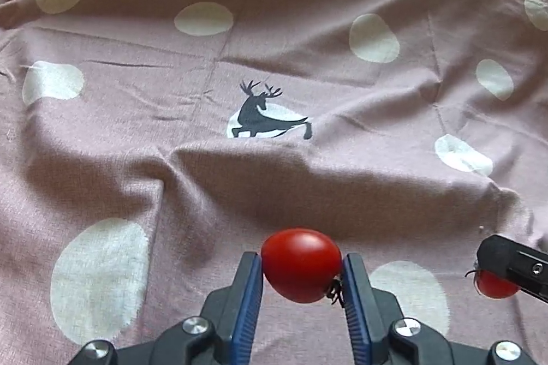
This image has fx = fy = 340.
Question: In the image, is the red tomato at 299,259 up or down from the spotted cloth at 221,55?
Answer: down

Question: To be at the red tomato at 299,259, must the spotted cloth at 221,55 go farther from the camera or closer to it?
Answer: closer

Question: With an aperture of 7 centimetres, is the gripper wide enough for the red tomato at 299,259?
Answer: yes

